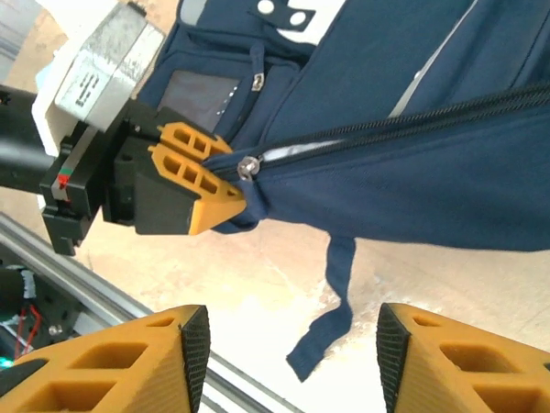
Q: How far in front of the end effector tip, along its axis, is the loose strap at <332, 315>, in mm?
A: 168 mm
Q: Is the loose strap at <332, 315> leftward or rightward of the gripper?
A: right
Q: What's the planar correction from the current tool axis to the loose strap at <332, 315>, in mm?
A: 32 mm to the right, 164 mm down
